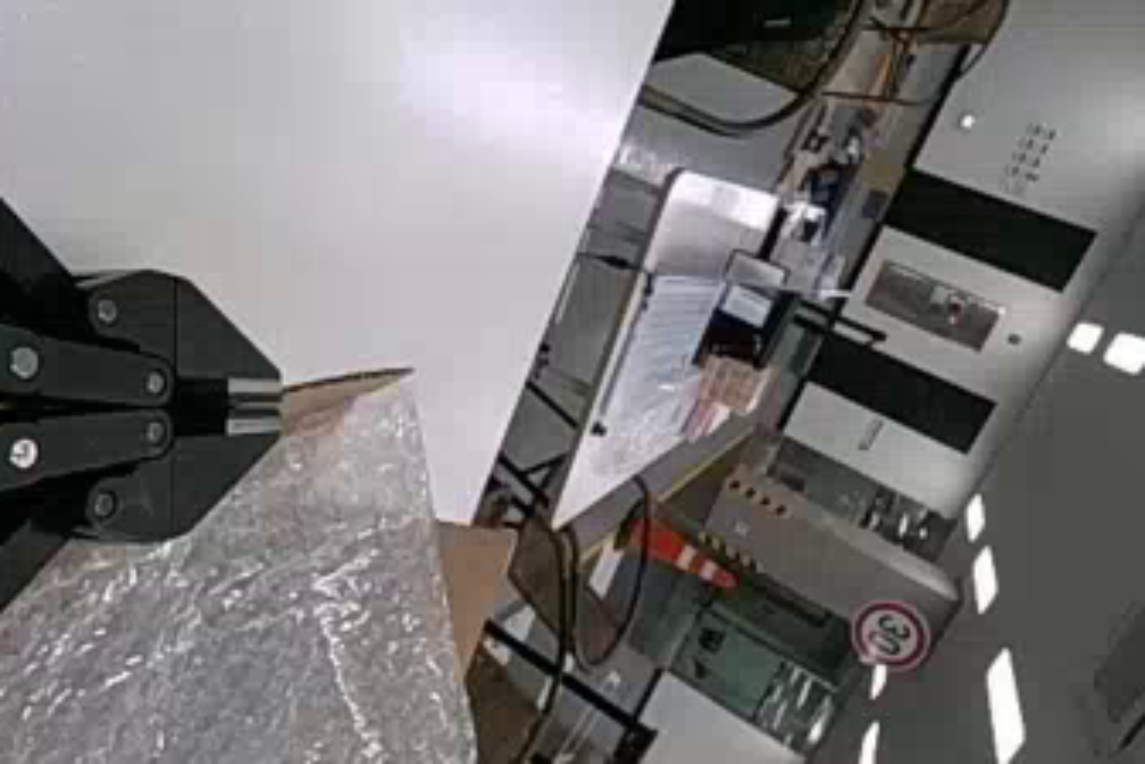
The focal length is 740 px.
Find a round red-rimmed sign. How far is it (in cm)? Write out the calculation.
Location: (891, 622)
Opposite edges: (853, 636), (928, 636)
Apparent size = 928 − 853 = 75 px
Physical size ≈ 43.4 cm
Distance from the camera = focal length × physical size / apparent size = 740 × 43.4 / 75 = 428.2 cm
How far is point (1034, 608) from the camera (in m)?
5.255
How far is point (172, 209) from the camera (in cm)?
27.3
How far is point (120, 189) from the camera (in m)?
0.254
